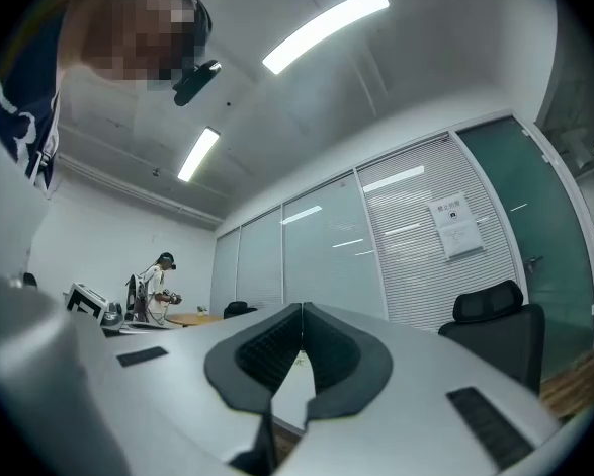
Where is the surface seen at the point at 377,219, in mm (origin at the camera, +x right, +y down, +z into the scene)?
(732, -165, 1281)

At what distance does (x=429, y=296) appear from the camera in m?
0.876

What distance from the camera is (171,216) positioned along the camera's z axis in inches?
115.42

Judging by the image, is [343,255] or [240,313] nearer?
[343,255]

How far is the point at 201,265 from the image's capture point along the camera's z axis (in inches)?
123.67

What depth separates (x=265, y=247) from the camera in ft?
7.179

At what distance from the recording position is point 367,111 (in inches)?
61.83

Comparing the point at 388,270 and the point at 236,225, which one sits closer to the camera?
the point at 388,270

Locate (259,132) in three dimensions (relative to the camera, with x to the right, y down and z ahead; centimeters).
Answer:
(-66.3, -182.9, 229.8)

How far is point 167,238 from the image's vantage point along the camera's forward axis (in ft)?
9.017

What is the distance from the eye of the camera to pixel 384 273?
1.144m

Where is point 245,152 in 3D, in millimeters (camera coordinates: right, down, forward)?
(-1008, -1642, 2644)

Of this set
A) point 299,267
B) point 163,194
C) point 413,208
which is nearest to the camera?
point 413,208

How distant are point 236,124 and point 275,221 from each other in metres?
1.834

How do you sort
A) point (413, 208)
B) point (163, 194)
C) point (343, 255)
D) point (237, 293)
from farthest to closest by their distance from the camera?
point (163, 194) > point (237, 293) > point (343, 255) > point (413, 208)

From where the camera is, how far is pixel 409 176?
3.782 ft

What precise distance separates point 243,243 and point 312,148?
193.4 centimetres

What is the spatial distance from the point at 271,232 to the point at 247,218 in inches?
31.89

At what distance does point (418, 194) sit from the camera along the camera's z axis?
1078mm

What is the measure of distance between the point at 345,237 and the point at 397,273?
22.58 inches

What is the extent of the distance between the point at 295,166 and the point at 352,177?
3.352 ft

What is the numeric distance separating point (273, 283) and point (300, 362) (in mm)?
1199

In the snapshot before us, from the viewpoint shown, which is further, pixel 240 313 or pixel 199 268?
pixel 199 268
